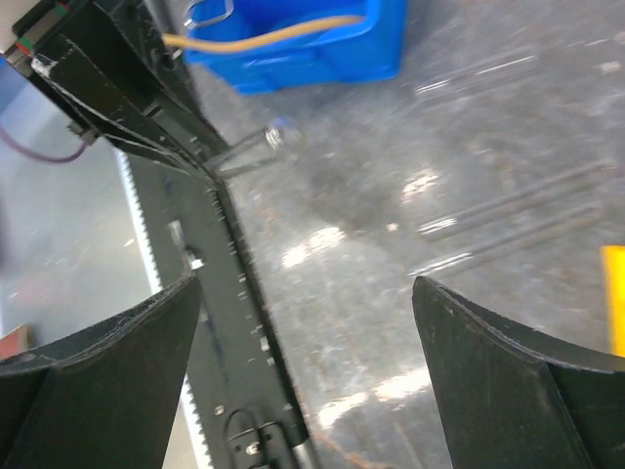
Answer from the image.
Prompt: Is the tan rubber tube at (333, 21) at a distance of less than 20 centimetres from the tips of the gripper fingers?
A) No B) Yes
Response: A

